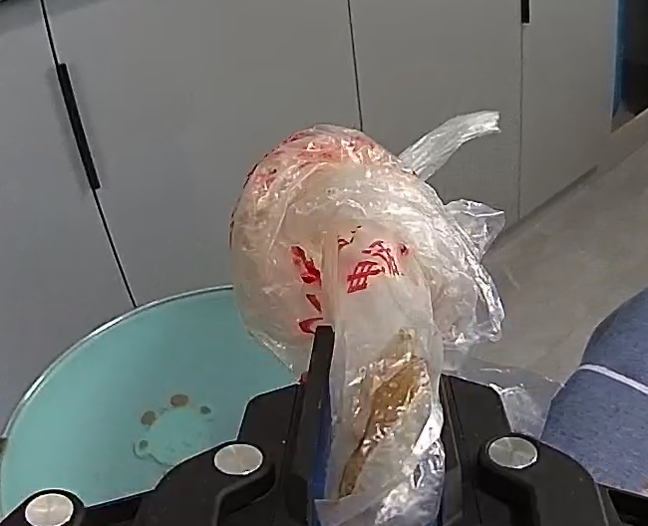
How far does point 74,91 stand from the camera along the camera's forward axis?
61.1 centimetres

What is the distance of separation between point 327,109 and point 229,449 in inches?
31.21

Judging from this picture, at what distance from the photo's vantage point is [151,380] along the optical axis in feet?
1.22

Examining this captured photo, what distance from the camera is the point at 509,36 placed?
1019mm

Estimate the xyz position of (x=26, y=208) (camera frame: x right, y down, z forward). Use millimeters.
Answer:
(-335, -53, 635)

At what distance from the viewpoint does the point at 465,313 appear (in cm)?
12.9

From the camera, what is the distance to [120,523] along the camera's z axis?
0.254ft

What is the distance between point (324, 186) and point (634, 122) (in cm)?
172.2

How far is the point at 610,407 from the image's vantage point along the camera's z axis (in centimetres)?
22.9

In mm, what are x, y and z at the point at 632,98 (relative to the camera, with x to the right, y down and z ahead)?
(941, -485, 1662)

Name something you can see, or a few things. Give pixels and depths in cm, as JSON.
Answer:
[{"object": "teal bowl", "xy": [101, 401], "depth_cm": 34.7}, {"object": "crumpled plastic bag", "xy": [362, 270], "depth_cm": 12.2}]

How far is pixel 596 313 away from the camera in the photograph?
3.703 feet

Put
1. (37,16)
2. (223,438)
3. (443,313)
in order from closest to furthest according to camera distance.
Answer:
(443,313), (223,438), (37,16)

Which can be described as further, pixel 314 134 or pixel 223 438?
pixel 223 438

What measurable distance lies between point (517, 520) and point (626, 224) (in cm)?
144.8

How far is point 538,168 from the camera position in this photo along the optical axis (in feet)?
4.13

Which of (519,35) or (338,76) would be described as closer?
(338,76)

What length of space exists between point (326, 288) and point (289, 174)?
0.110ft
